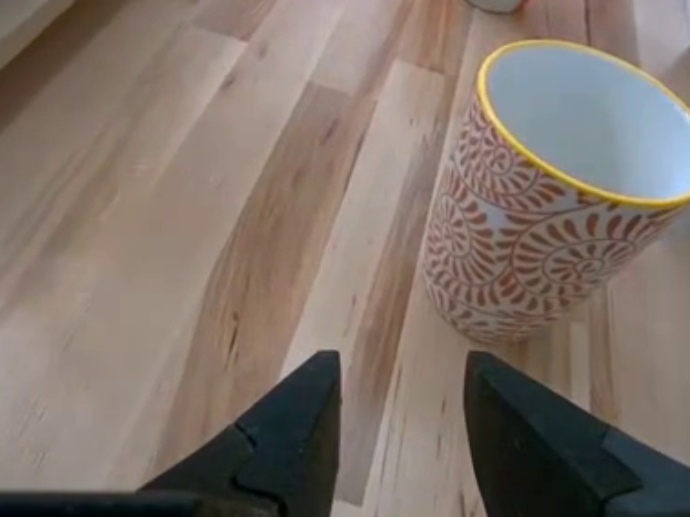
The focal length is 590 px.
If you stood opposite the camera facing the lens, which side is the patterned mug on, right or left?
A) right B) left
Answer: B) left
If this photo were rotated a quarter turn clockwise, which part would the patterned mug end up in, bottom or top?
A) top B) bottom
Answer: B) bottom
